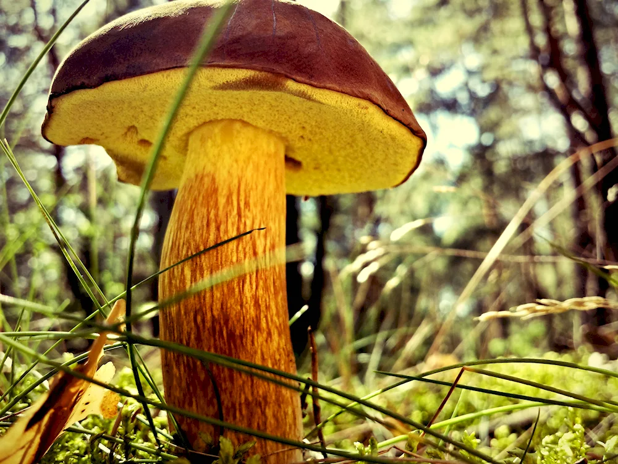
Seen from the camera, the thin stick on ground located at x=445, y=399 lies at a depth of 118 millimetres.
